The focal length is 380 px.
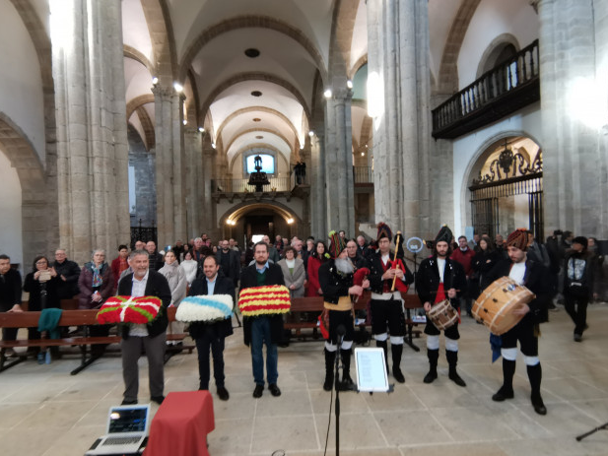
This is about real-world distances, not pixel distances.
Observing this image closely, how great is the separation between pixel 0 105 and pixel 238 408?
45.0ft

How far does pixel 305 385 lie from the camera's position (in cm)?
452

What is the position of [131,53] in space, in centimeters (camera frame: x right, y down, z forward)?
(-763, -771, 1666)

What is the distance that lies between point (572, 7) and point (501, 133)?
427cm

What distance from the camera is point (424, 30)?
8.50 metres

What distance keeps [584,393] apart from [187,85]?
2150cm

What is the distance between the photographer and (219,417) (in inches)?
148

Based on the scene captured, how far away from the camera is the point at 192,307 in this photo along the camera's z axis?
392 cm

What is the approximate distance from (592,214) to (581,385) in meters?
5.45

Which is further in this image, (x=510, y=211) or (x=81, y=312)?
(x=510, y=211)

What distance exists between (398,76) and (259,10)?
11688mm

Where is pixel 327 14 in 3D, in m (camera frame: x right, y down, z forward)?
(0.98, -9.01, 16.01)

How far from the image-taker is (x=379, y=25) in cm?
880

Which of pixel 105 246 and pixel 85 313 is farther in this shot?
pixel 105 246

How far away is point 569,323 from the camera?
23.2ft

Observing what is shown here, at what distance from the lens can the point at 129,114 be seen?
20.8m

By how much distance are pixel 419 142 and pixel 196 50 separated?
12858 mm

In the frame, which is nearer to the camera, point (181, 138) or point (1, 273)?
point (1, 273)

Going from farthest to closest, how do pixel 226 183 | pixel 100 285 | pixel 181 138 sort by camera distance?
pixel 226 183 → pixel 181 138 → pixel 100 285

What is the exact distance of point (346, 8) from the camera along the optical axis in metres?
15.1

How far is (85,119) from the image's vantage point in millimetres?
7845

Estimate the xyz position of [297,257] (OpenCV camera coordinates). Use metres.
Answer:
(-0.14, 0.56, 7.22)

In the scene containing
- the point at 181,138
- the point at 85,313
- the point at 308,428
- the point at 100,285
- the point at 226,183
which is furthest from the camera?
the point at 226,183
